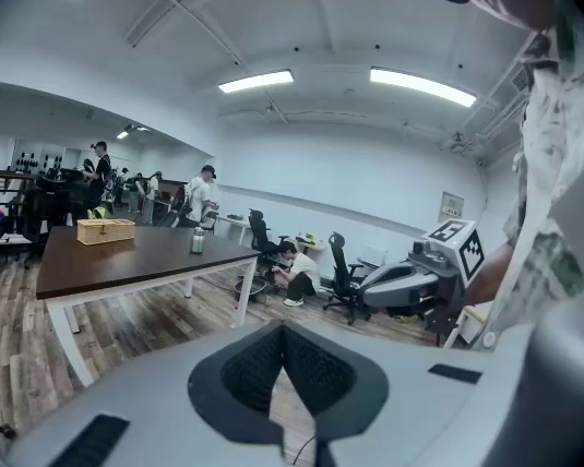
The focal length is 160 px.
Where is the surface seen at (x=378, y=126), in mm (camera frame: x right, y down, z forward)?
(1691, -2079, 2707)

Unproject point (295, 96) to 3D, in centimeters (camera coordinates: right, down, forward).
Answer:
(10.2, -267.4, 269.1)

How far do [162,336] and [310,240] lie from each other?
243.1 cm

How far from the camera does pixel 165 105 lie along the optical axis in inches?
86.92

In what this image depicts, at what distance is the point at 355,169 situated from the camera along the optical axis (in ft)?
9.668

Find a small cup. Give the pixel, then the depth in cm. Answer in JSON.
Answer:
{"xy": [198, 241], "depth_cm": 85.3}

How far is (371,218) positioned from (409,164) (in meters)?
1.284

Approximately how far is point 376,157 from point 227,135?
11.862ft

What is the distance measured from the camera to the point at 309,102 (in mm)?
2682

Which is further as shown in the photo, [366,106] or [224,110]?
[224,110]

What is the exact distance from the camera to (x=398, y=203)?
272.8 centimetres

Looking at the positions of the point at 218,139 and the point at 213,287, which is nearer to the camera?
the point at 213,287

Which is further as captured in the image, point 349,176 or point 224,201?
point 224,201

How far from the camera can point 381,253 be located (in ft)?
7.436

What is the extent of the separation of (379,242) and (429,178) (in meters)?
1.556

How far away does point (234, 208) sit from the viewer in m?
3.851

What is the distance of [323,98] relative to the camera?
102.17 inches

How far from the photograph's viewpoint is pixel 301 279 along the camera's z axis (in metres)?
2.148
